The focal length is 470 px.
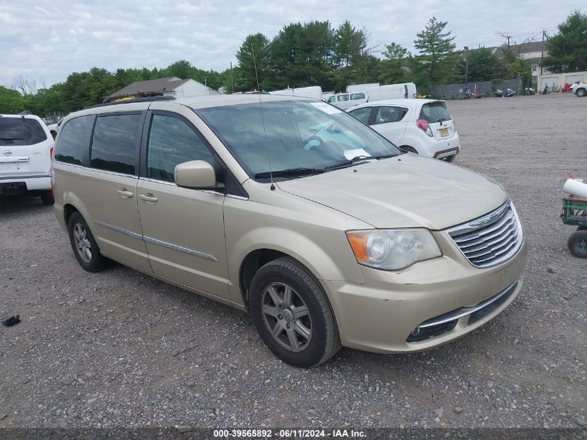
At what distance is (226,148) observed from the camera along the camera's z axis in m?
3.39

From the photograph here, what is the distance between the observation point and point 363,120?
36.1 feet

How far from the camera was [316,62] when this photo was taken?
66.5m

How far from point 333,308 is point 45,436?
5.99 feet

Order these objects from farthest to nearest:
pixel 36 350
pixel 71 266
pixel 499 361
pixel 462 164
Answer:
pixel 462 164
pixel 71 266
pixel 36 350
pixel 499 361

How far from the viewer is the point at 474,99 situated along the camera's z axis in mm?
61705

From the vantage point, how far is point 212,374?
3209mm

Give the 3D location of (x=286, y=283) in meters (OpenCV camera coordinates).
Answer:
(-0.05, 0.40, 2.97)

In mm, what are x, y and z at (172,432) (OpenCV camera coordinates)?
(-689, 1208, 2689)

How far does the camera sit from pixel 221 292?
3539 millimetres

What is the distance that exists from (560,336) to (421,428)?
1425mm

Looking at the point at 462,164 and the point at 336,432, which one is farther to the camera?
the point at 462,164

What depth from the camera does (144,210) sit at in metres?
3.97

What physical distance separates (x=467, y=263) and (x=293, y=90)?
3179cm

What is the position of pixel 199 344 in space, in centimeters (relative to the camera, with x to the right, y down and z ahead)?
(-72, 95, 361)

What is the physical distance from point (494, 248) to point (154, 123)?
2.82 metres

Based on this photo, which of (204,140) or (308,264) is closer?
(308,264)

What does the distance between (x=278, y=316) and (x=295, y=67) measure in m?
63.4

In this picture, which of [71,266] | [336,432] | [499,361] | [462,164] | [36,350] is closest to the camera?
[336,432]

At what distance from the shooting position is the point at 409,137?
9986 millimetres

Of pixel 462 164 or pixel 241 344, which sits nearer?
pixel 241 344

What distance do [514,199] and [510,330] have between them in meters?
4.40

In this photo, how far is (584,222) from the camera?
15.1 ft
